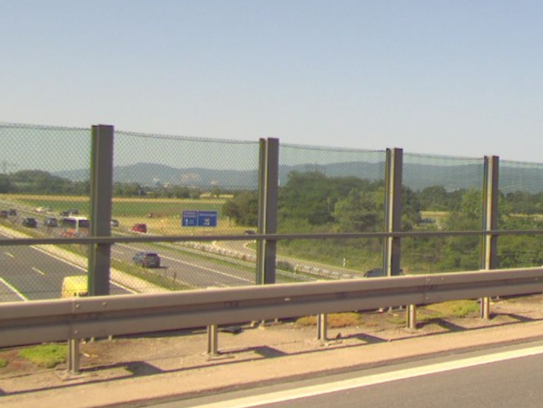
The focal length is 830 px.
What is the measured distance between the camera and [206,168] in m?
8.91

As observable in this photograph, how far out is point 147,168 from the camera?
8.48 m

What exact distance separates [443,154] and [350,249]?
199 cm

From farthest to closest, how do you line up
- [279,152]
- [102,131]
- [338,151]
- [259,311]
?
[338,151] → [279,152] → [102,131] → [259,311]

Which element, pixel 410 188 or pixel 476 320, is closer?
pixel 476 320

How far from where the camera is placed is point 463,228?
1132cm

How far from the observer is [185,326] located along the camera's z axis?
282 inches

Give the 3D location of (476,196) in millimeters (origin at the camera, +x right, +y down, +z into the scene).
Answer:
(2917, -100, 11572)

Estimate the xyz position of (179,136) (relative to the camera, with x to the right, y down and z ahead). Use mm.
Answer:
(-935, -673, 8715)

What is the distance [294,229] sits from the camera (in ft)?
31.6

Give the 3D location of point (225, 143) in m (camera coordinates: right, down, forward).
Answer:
(-0.48, -0.62, 9.02)

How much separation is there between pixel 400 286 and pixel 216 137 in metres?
2.47

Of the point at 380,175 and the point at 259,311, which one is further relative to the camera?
the point at 380,175

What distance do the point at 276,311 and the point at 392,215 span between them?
11.1 feet

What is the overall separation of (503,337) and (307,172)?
2852mm

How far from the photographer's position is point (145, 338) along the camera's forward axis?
8.23m

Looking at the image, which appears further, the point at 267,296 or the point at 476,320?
the point at 476,320

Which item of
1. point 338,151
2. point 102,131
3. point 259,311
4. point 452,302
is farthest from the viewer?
point 452,302

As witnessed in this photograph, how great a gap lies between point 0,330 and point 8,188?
1.85 metres

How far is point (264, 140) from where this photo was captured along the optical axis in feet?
30.5

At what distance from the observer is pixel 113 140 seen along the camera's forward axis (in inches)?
319

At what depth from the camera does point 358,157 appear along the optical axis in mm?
10325

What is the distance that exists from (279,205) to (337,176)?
3.65 feet
